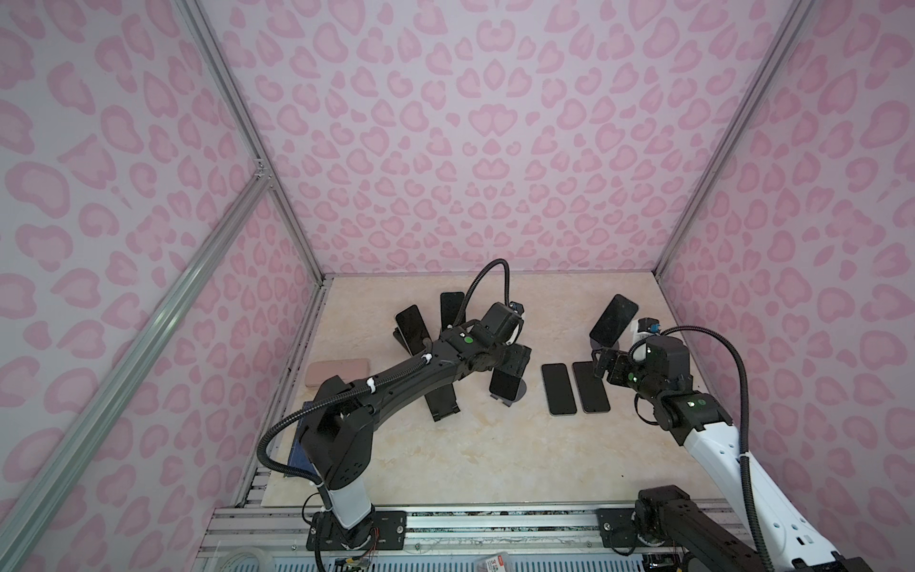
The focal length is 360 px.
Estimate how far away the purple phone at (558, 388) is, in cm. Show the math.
Opposite edges: (553, 363), (564, 414)
Actual size ≈ 14.0 cm
Size in pixels = √((564 − 553)² + (414 − 363)²) = 52 px
Distance from the camera = focal length × actual size ÷ size in pixels = 360 × 14.0 ÷ 52 = 96.9 cm
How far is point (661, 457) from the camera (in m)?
0.847
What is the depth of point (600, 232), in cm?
115.1
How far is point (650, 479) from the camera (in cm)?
82.0
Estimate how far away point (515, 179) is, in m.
1.007
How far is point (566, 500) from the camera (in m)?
0.796
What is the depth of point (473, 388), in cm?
95.4
